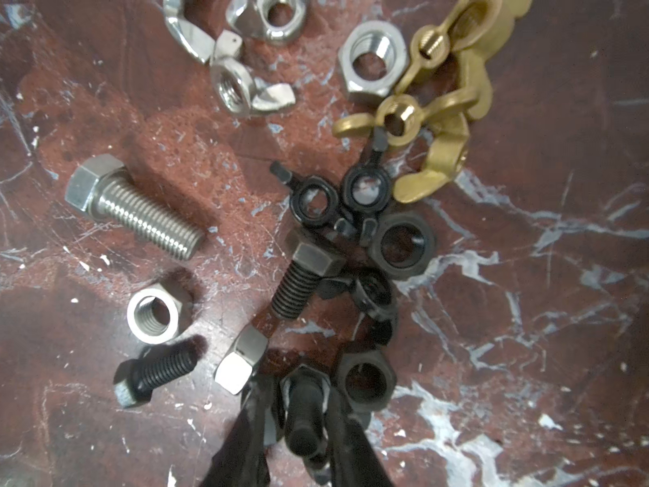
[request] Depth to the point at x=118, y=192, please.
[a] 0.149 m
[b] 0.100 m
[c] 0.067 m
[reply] b
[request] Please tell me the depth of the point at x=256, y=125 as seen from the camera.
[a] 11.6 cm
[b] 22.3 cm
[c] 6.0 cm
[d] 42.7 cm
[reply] a
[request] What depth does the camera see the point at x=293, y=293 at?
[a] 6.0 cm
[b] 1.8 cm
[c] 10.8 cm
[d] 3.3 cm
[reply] c
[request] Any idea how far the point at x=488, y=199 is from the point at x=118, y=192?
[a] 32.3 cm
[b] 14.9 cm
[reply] b
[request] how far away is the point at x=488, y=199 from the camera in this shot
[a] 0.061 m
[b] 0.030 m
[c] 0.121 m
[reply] c
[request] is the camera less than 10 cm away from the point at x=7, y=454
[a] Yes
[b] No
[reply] b
